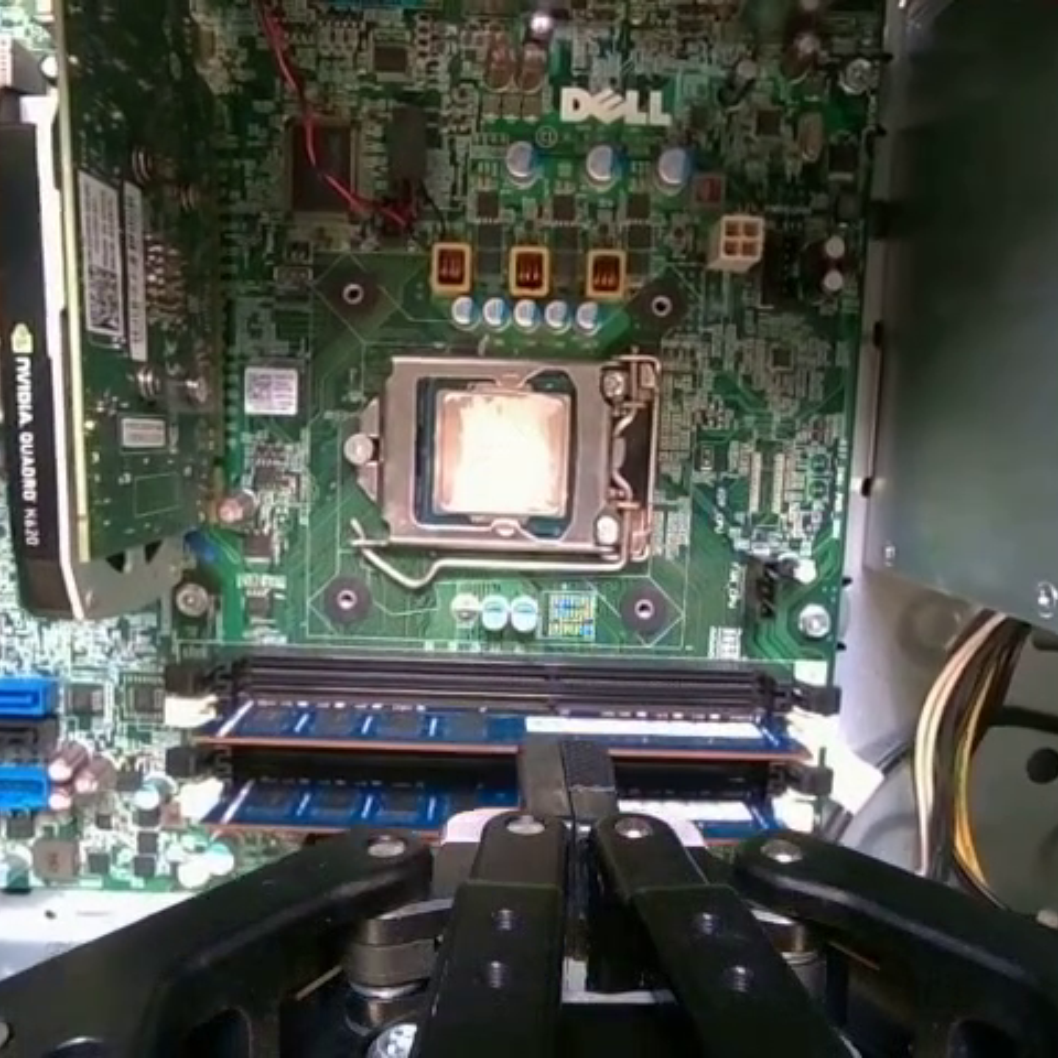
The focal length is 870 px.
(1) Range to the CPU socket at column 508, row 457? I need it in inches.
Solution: 8.3
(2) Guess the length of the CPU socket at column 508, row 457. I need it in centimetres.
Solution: 7.3
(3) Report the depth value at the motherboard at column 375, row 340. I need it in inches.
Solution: 8.4
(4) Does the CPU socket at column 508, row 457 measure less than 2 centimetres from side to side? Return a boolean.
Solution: False
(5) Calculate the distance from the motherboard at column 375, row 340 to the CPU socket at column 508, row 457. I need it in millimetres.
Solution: 43
